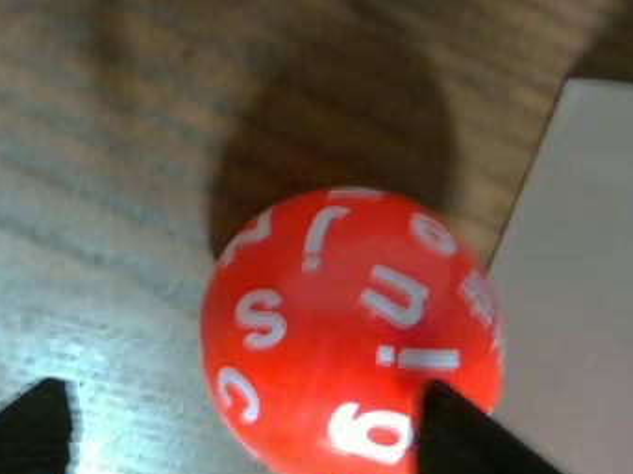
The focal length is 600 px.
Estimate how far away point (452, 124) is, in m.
0.158
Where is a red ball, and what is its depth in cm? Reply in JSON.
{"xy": [352, 311], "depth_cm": 10.3}
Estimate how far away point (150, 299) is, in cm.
15.9
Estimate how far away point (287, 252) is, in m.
0.112
